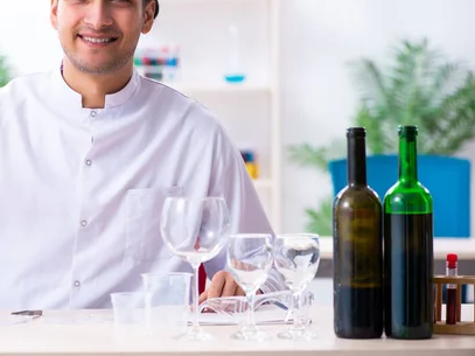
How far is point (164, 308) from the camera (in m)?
2.168
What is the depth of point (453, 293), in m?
2.198
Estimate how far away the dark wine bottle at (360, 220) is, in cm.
213.5
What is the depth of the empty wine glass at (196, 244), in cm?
215.5
